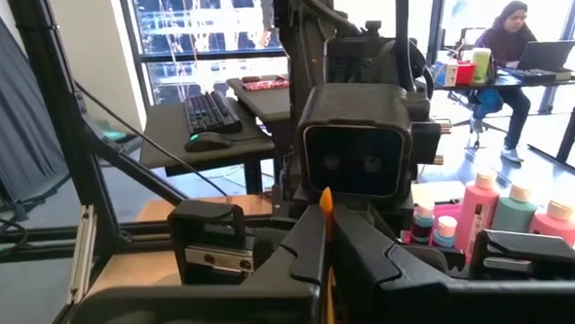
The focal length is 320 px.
- Tell me the distance from the viewpoint to pixel (505, 47).
- Approx. 2.40 m
- how far apart pixel (516, 86) and pixel (246, 21)
- Approx. 2.45 m
- How far does the camera sit from pixel (246, 21)?
- Approx. 3.22 m
- So which is further, pixel (37, 139) or pixel (342, 166)?
- Pixel (37, 139)
- Please compare pixel (25, 75) and pixel (70, 55) and say which is nearer to the camera.
- Pixel (25, 75)
- Roughly how far is pixel (342, 166) from pixel (37, 139) in the actual scene?
- Approx. 3.06 m
- From where this photo was taken, how far away is pixel (516, 86)?
- Approx. 1.99 m
